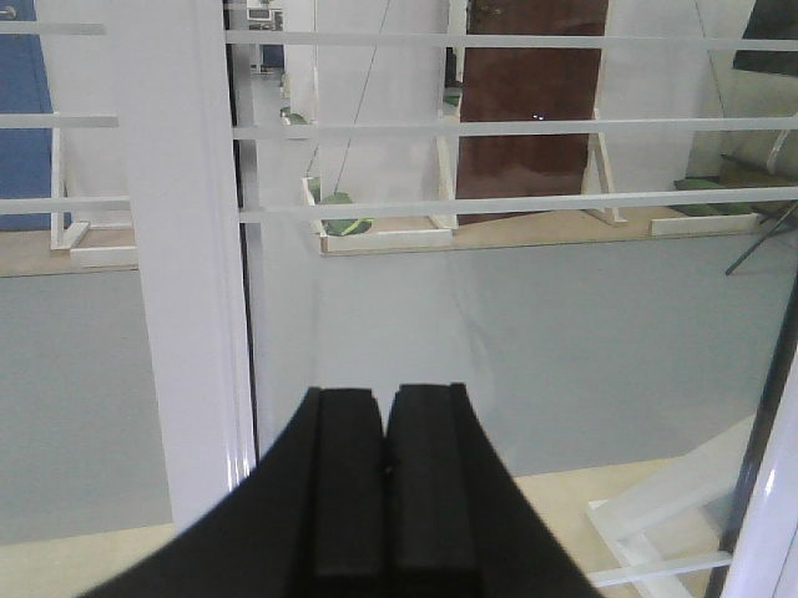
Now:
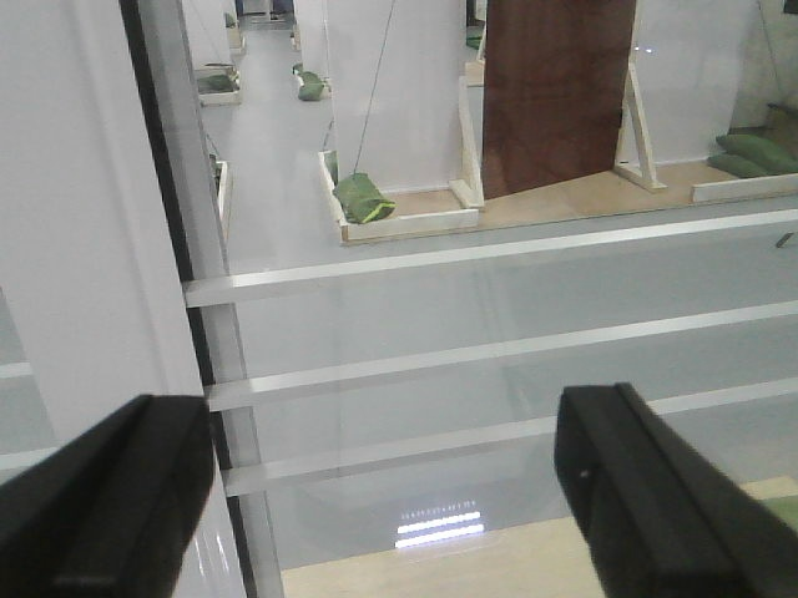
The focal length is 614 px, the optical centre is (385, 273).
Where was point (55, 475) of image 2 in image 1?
on the gripper
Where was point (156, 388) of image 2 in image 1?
[195, 112]
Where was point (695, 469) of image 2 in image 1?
on the gripper
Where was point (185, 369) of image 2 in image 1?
[218, 96]
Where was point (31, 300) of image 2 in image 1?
[119, 23]
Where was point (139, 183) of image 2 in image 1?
out of view
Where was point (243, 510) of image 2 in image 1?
[249, 231]
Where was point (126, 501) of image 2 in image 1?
on the gripper
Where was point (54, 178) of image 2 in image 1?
out of view
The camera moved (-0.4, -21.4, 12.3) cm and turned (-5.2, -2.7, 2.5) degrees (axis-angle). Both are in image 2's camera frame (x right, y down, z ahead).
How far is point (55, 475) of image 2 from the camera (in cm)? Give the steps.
Match in image 1: it moves with the camera, so can't triangulate
Depth by eye ≈ 8.6 cm
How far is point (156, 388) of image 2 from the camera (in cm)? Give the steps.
Match in image 1: (195, 112)
Lens distortion: small
Corrected for the turn = (195, 112) rotated by (5.2, 2.7, -2.5) degrees = (213, 62)
Shift in y = 62 − 388 = -326 px
Pixels from centre = 62 − 273 = -211 px
Depth = (focal length × move down − pixels from centre × move ahead) ÷ shift = (614 × (-21.4) − (-211) × 12.3) ÷ (-326) = (-13139.6 − (-2595.3)) ÷ (-326) = -10544.3 ÷ (-326) = 32.3 cm
